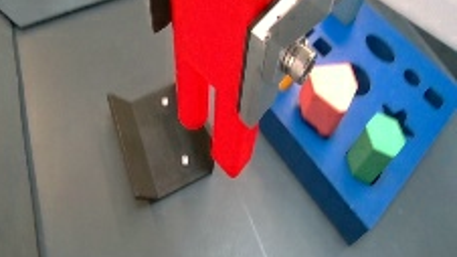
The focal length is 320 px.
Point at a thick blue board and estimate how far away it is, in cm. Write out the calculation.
Position in the image: (395, 77)
Edges: (297, 177), (417, 48)
Span in pixels = sqrt((417 - 297)^2 + (177 - 48)^2) = 176 px
Actual span ≈ 23.6 cm
Depth = focal length * actual span / span in pixels = 320 * 23.6 / 176 = 42.9 cm
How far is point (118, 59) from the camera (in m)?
0.497
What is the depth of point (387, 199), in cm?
36.0
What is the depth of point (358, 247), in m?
0.387
